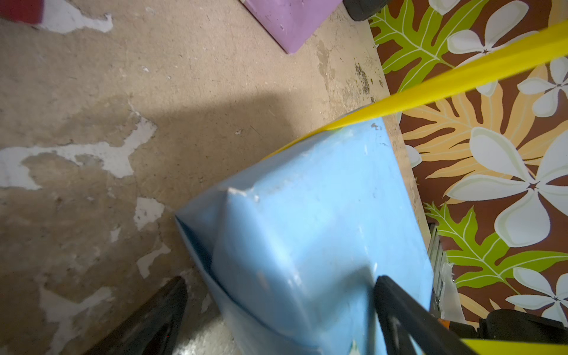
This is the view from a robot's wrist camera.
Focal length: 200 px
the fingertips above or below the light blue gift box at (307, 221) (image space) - below
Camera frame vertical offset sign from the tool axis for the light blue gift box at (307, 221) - up
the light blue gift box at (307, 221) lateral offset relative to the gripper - 0.9 cm right
